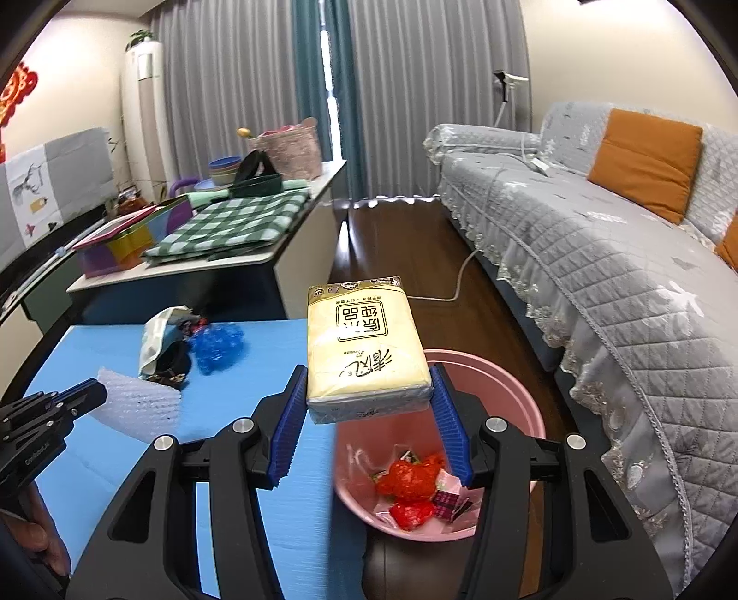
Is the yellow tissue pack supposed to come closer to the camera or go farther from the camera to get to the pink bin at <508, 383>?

Farther.

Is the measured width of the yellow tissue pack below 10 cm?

Yes.

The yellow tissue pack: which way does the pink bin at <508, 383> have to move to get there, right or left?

Left.

